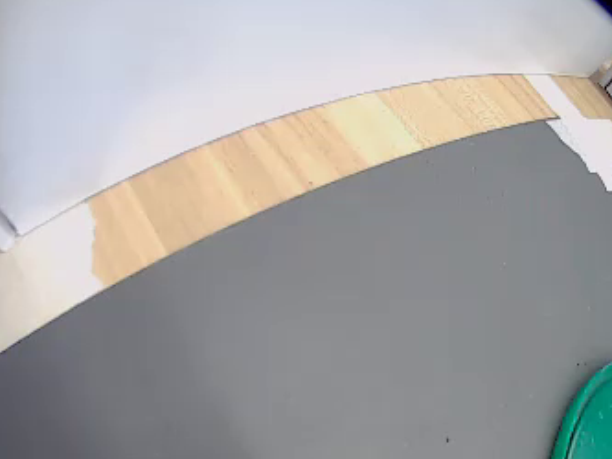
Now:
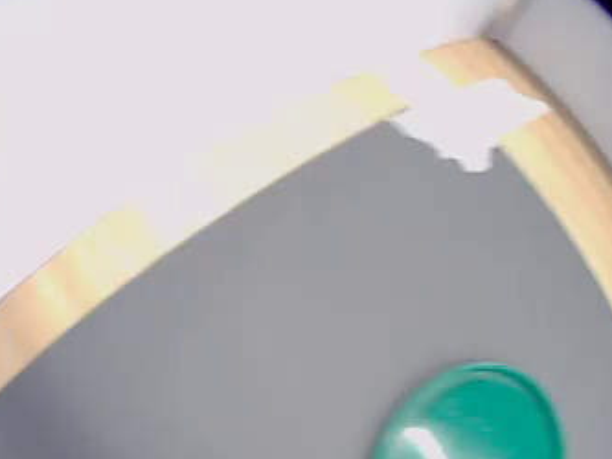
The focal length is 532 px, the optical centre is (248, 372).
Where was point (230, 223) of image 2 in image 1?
[427, 160]
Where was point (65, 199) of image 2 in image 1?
[280, 69]
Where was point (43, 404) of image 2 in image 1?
[189, 303]
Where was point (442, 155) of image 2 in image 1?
[587, 167]
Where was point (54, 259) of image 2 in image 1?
[225, 142]
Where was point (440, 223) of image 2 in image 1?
[589, 221]
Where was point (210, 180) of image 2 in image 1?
[405, 116]
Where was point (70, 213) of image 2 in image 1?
[271, 91]
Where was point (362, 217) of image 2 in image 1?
[536, 195]
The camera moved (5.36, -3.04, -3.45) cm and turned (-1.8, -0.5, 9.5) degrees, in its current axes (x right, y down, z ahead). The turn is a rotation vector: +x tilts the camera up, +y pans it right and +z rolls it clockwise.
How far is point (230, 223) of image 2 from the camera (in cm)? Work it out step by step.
Same point in image 1: (427, 160)
Lens distortion: too large to triangulate
Depth ~ 17.9 cm
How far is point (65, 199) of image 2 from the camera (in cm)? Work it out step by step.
Same point in image 1: (280, 69)
Lens distortion: too large to triangulate
Depth ~ 14.7 cm
